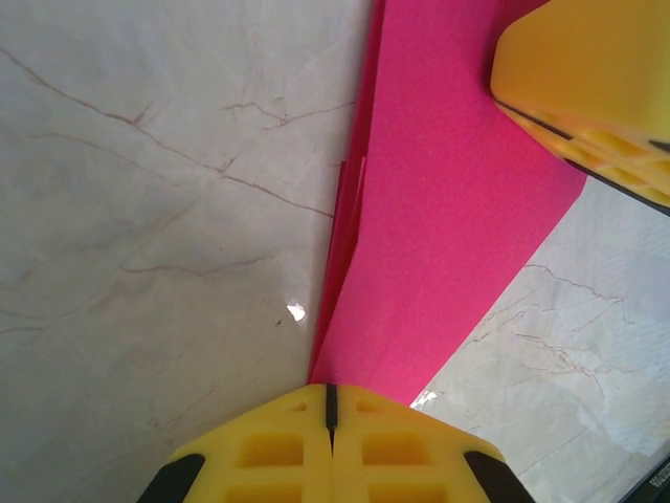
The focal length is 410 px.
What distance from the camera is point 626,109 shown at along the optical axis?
6.9 cm

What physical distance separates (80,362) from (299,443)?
0.037m

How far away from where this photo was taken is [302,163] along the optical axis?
0.249ft

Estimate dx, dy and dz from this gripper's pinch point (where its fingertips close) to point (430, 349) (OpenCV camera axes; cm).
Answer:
(2.7, -0.9, 1.8)

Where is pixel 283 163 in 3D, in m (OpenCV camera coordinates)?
(-0.008, -0.016, 0.074)

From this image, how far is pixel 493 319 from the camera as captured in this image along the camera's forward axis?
0.127 metres

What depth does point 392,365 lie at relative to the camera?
10.3cm

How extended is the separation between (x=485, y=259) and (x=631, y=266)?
11.2 centimetres

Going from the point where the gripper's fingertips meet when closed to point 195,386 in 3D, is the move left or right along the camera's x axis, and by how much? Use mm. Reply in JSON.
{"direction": "left", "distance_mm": 25}

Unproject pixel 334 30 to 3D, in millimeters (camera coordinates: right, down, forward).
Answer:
(1, -39, 73)

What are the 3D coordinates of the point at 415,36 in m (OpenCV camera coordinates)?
(0.017, -0.043, 0.081)

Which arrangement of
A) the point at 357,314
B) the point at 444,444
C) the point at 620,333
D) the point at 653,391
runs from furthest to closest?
the point at 653,391
the point at 620,333
the point at 357,314
the point at 444,444

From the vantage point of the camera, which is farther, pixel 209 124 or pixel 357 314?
pixel 357 314

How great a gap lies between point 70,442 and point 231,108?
0.060 m

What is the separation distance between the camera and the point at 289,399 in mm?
81

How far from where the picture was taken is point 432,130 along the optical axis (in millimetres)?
90

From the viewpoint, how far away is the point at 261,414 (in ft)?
0.247

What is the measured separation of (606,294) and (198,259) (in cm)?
17.4

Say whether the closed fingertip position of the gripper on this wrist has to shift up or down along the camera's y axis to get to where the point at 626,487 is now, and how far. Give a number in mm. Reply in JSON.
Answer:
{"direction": "down", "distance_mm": 125}

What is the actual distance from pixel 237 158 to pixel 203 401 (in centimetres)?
4.5

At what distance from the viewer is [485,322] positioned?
125 mm

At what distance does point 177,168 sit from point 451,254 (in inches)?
2.73

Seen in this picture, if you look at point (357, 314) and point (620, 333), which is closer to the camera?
point (357, 314)

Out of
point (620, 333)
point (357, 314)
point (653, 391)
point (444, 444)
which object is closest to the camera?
point (444, 444)

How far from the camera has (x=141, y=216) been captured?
0.063 m

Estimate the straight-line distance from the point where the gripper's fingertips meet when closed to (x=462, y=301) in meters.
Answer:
0.047

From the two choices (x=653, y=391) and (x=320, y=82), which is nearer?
(x=320, y=82)
